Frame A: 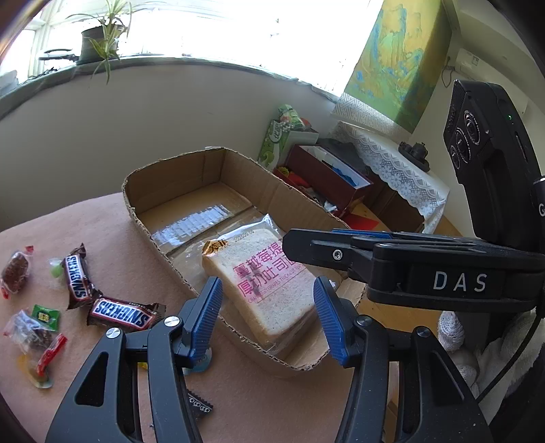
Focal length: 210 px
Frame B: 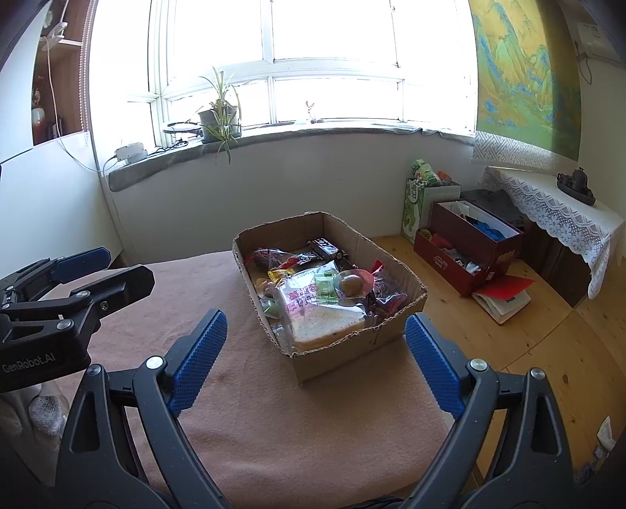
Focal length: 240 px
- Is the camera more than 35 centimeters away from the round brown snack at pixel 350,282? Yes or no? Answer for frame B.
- no
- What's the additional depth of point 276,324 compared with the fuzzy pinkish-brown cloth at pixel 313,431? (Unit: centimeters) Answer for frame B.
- 11.4 centimeters
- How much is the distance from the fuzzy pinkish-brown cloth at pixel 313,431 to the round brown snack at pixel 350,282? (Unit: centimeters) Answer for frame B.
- 16.6 centimeters
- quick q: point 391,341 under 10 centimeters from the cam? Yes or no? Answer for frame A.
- yes
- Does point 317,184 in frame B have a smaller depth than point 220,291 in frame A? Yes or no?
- no
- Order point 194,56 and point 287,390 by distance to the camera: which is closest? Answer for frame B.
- point 287,390
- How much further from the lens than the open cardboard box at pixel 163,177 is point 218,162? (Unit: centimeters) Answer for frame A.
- 6.0 centimeters
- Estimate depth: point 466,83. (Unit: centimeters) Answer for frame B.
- 132.8 centimeters
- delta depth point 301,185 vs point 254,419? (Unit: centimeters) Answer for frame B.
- 62.5 centimeters
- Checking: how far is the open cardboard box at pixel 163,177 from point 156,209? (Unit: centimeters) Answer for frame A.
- 4.3 centimeters
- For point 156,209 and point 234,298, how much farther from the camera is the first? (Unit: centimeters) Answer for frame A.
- 8.2 centimeters
